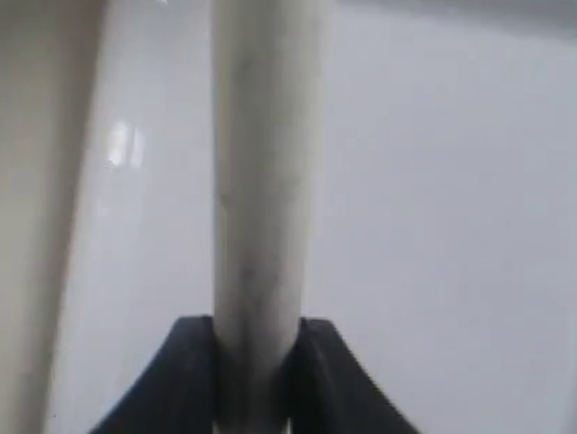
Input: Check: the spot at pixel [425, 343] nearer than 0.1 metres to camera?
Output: No.
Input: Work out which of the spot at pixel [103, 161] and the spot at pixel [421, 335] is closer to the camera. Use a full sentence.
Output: Out of the spot at pixel [103, 161] and the spot at pixel [421, 335], closest to the camera is the spot at pixel [103, 161].
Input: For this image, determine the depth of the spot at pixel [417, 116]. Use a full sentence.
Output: From where the picture was taken, the spot at pixel [417, 116] is about 0.219 metres away.
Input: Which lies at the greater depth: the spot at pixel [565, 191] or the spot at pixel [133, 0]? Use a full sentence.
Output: Of the spot at pixel [565, 191] and the spot at pixel [133, 0], the more remote from the camera is the spot at pixel [565, 191].
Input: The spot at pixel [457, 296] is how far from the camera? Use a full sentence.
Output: The distance from the camera to the spot at pixel [457, 296] comes out to 0.235 metres.
